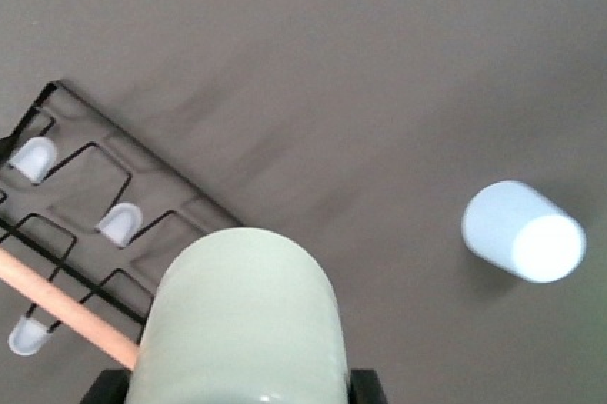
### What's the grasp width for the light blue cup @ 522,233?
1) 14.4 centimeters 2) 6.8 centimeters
2

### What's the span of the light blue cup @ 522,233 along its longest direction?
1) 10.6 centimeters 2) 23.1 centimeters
1

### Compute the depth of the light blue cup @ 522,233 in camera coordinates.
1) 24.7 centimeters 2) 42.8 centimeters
2

